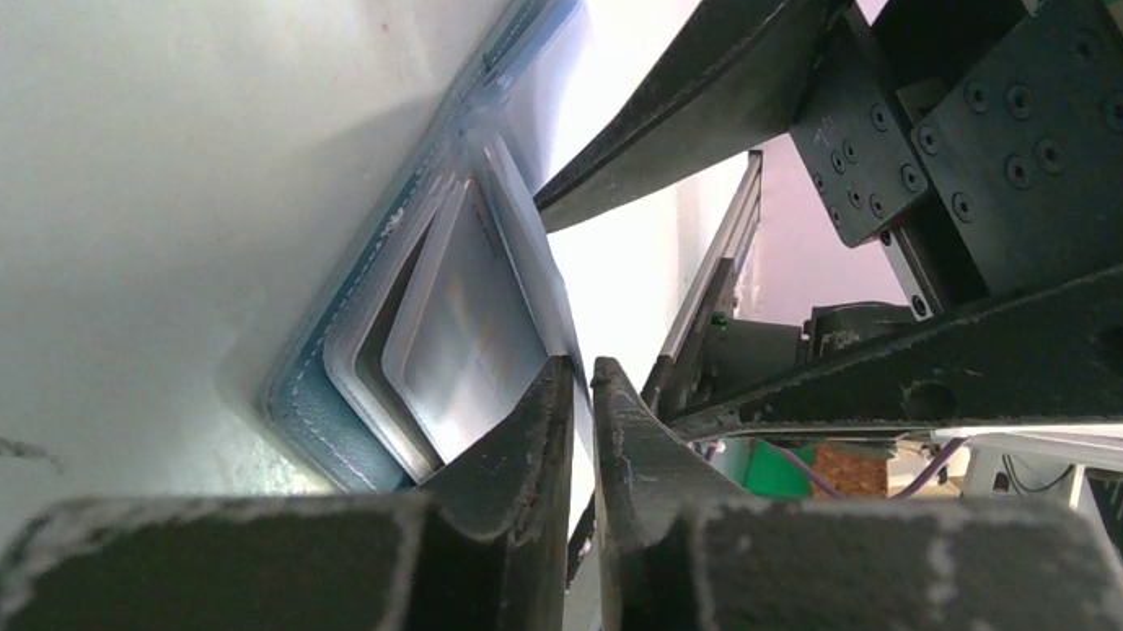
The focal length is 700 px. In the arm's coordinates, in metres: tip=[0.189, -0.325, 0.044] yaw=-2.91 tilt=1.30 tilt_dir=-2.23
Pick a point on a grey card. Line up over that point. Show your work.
Grey card: at (465, 325)
Going straight down, the gripper lands at: (581, 371)
Error right in the image ≈ 0.005 m (measured in the arm's xy plane; from this camera angle, the point appears left of the landing spot)
Error up in the image ≈ 0.006 m
Image right, in the arm's axes = (cos(yaw), sin(yaw)) = (cos(-2.91), sin(-2.91)) = (-0.973, -0.230)
Image up, in the arm's axes = (-sin(yaw), cos(yaw)) = (0.230, -0.973)
Move = error right × image right + error up × image up = 0.005 × (-0.973, -0.230) + 0.006 × (0.230, -0.973) = (-0.003, -0.007) m
New position = tip + move = (0.189, -0.325) + (-0.003, -0.007) = (0.186, -0.332) m
Distance to move = √((-0.003)² + (-0.007)²) = 0.008 m
Lined up to begin with (within 0.02 m)? 0.008 < 0.02, so yes
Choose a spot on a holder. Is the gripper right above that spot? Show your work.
Holder: at (320, 400)
Going straight down, the gripper lands at: (581, 371)
Error right in the image ≈ -0.039 m
Error up in the image ≈ 0.003 m
Image right, in the arm's axes = (cos(yaw), sin(yaw)) = (cos(-2.91), sin(-2.91)) = (-0.973, -0.230)
Image up, in the arm's axes = (-sin(yaw), cos(yaw)) = (0.230, -0.973)
Move = error right × image right + error up × image up = -0.039 × (-0.973, -0.230) + 0.003 × (0.230, -0.973) = (0.039, 0.006) m
New position = tip + move = (0.189, -0.325) + (0.039, 0.006) = (0.228, -0.319) m
Distance to move = √(0.039² + 0.006²) = 0.039 m
Lined up (within 0.02 m)? 0.039 ≥ 0.02, so no
